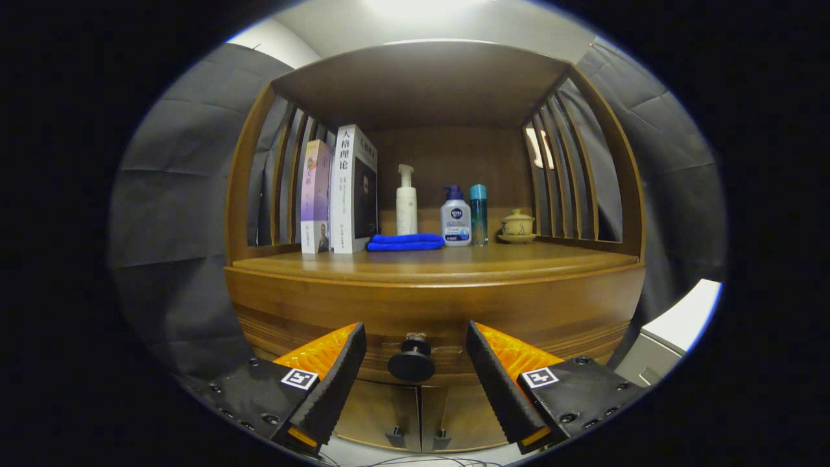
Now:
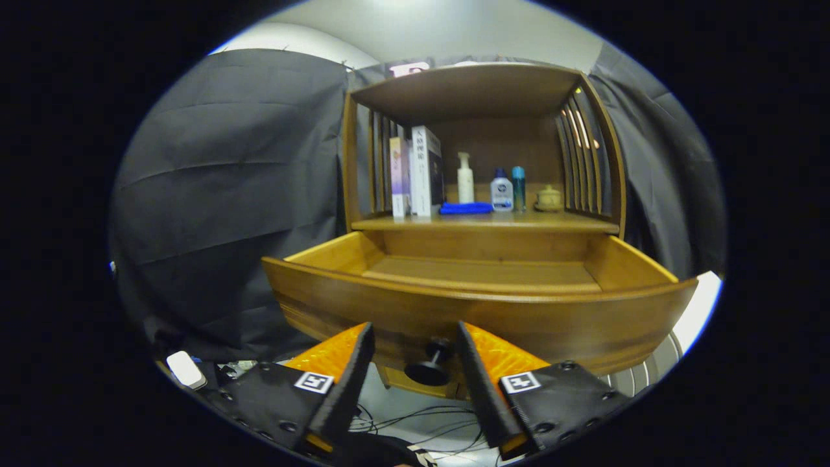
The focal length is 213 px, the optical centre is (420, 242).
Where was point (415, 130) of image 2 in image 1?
[342, 130]
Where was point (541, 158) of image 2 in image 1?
[505, 175]
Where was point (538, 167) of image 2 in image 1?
[501, 185]
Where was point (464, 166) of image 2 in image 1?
[406, 183]
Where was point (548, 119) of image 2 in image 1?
[515, 128]
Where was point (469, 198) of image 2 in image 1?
[411, 228]
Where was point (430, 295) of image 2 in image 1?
moved
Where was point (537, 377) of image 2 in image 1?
on the gripper
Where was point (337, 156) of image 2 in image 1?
[263, 172]
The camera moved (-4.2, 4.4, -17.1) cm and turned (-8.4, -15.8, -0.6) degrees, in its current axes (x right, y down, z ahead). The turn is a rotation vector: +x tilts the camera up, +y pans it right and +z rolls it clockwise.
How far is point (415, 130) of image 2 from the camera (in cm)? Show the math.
Match in image 1: (342, 130)
Lens distortion: too large to triangulate
Depth by eye ~ 48.6 cm
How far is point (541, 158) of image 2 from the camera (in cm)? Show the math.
Match in image 1: (505, 175)
Lens distortion: too large to triangulate
Depth by eye ~ 56.4 cm
